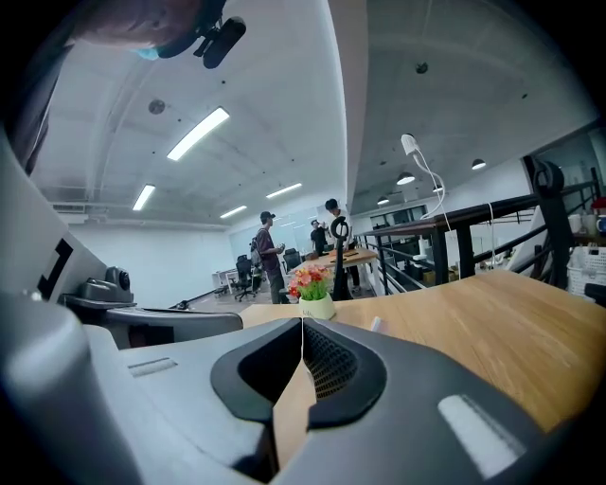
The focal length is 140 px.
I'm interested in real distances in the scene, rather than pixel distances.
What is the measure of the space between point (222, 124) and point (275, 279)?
2.966 m

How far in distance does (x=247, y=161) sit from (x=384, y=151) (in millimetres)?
3805

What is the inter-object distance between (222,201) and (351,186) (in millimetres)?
4776

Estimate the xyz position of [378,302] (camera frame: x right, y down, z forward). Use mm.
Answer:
(263, 201, 454)

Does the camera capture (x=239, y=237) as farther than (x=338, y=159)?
Yes

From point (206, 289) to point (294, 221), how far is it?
4188 mm

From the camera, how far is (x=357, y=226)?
20.330 feet

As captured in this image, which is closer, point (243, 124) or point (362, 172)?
point (243, 124)

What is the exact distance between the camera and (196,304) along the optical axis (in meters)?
3.718

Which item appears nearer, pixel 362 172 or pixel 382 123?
pixel 382 123

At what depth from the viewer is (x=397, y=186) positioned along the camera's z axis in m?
4.940

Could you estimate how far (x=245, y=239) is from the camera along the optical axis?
551.1cm

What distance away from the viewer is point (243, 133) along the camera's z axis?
2392mm

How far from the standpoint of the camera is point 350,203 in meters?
4.485

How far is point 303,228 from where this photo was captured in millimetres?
5075

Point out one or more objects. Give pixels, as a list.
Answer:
- toothbrush (376, 325)

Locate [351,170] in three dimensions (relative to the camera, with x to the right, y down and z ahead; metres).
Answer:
(0.841, -1.320, 2.273)

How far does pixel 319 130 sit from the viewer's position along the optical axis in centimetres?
278.5
